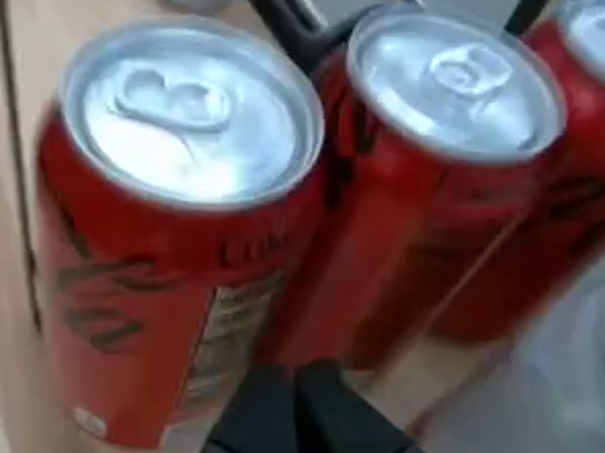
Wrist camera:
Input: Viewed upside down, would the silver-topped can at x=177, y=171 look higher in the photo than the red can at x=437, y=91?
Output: yes
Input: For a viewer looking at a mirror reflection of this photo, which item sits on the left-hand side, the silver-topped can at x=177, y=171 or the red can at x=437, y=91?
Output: the red can
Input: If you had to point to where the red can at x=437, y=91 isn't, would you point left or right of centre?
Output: left
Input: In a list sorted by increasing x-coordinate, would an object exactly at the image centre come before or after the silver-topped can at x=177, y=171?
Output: after
